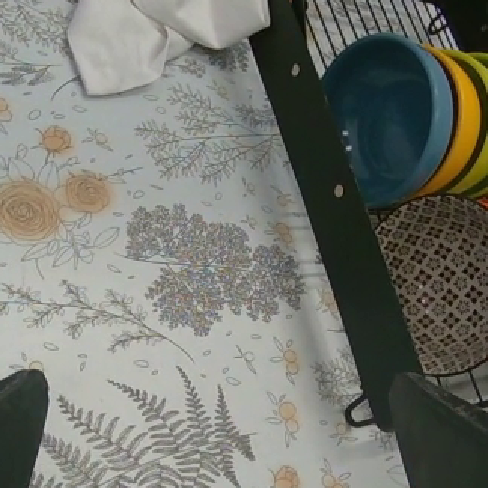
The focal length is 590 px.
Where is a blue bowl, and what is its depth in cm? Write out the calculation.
Position in the image: (387, 89)
Endpoints: (368, 36), (422, 186)
Size in pixels = √((422 - 368)² + (186 - 36)²) = 159 px
True size ≈ 11.0 cm
Distance = focal length · true size / size in pixels = 590 · 11.0 / 159 = 40.8 cm
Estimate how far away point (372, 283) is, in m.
0.359
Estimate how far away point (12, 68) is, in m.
0.364
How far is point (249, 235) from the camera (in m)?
0.407
